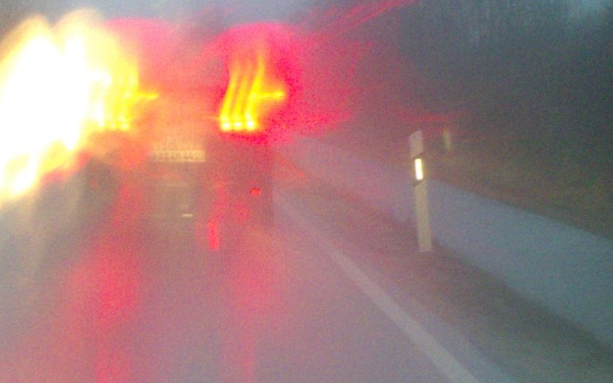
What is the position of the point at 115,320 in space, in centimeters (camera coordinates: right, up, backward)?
(-162, -109, -2172)

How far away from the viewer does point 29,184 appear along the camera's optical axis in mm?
21647

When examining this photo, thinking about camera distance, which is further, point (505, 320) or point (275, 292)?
point (275, 292)

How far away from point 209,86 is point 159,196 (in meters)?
1.03

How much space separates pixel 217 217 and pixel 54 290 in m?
1.56

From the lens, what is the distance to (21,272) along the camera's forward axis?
2125 cm

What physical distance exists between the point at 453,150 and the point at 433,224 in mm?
684

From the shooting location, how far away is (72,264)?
70.7 feet

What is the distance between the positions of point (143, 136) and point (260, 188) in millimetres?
1089

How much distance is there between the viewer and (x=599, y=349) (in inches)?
619

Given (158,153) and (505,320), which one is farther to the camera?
(158,153)

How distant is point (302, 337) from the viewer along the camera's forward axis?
21692 millimetres

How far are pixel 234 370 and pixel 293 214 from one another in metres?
1.41

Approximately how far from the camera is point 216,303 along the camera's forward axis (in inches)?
859

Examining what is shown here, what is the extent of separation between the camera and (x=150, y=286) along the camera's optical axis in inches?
858

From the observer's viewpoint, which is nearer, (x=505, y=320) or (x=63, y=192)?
(x=505, y=320)

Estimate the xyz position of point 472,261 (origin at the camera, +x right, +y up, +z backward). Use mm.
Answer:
(1464, -612, -22665)

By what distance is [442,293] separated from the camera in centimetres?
1912

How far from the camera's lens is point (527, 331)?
52.2ft

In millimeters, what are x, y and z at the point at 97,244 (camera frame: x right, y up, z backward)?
(-1781, -448, -21707)

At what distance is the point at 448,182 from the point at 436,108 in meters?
0.67
